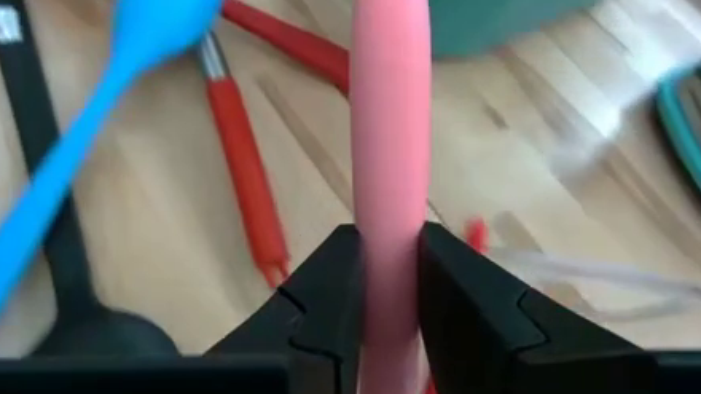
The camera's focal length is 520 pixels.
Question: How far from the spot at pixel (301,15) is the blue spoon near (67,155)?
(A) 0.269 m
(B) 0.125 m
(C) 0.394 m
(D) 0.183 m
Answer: D

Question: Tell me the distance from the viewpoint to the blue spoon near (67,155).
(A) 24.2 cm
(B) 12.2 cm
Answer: A

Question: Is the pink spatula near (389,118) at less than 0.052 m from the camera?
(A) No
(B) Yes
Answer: A

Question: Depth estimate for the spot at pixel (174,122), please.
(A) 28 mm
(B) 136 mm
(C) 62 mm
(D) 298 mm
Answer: D

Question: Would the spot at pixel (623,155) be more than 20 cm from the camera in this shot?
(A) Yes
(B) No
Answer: A

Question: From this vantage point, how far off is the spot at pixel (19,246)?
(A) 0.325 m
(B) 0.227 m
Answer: B

